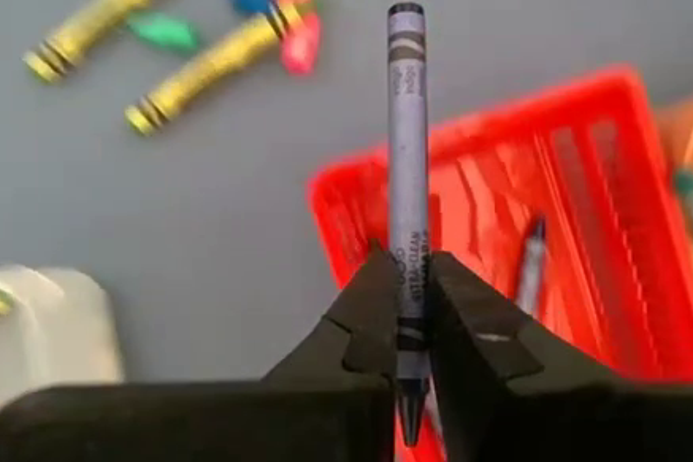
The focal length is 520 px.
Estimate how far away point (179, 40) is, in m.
0.198
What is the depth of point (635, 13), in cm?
22.4
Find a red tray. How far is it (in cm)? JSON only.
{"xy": [555, 154], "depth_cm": 21.9}
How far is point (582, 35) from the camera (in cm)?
22.3
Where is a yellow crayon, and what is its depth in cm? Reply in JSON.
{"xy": [260, 34], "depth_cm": 19.9}
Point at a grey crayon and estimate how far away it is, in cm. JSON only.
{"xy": [408, 81], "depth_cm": 11.3}
